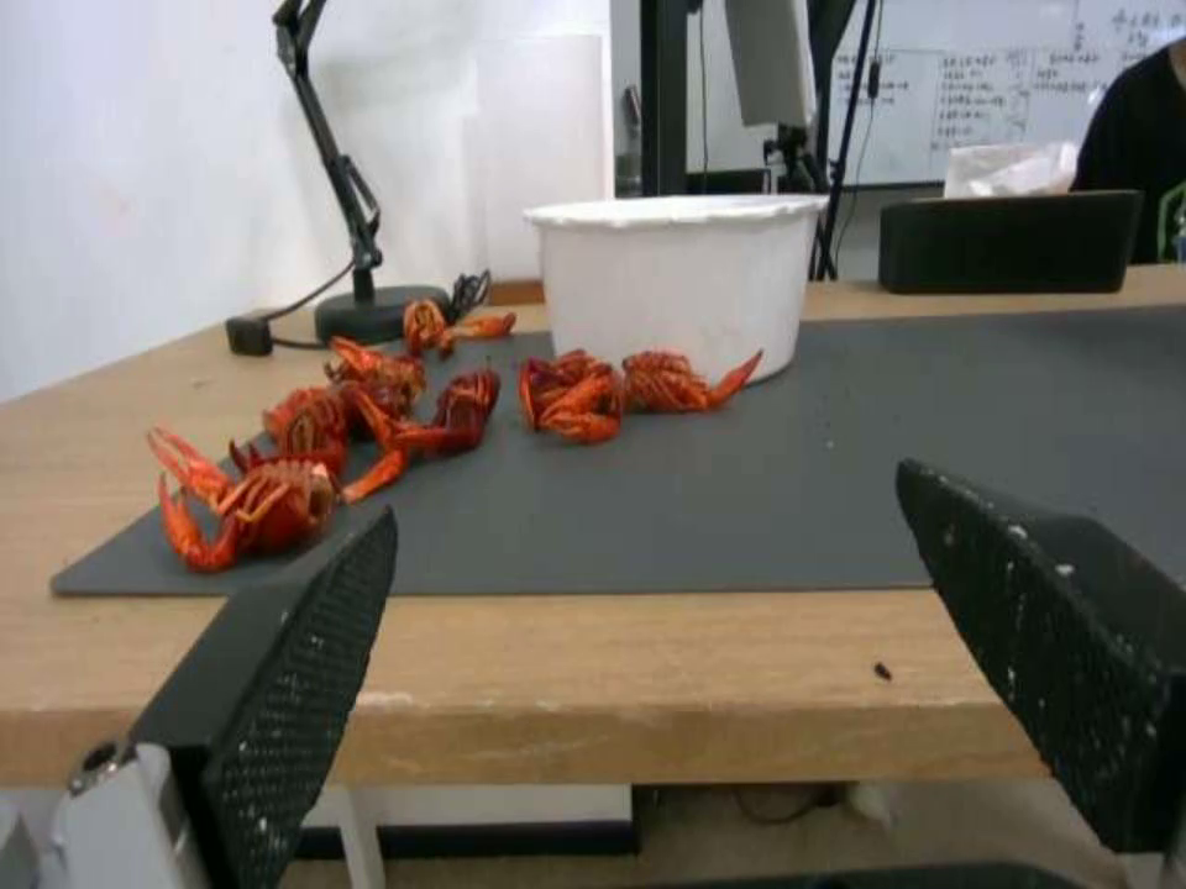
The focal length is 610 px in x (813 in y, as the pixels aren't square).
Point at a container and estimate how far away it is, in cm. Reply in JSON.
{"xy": [693, 275], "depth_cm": 36.9}
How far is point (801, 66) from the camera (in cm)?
117.3
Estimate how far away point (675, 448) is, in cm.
33.1
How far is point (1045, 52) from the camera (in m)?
2.296
